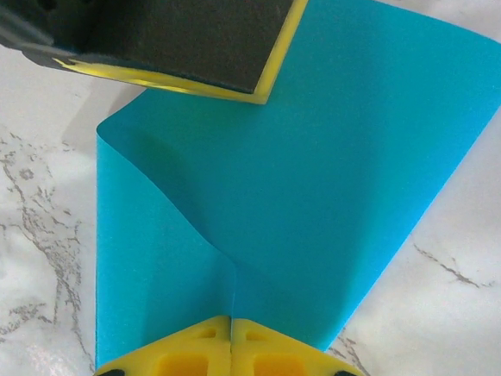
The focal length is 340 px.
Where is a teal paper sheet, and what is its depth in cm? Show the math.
Position in the image: (266, 215)
Endpoints: (98, 180), (445, 180)
Apparent size = 445 - 98 = 347 px
Real size ≈ 10.7 cm
Depth = focal length * real size / apparent size = 340 * 10.7 / 347 = 10.5 cm
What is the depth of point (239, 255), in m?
0.10
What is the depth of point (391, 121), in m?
0.10
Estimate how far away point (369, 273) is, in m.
0.10
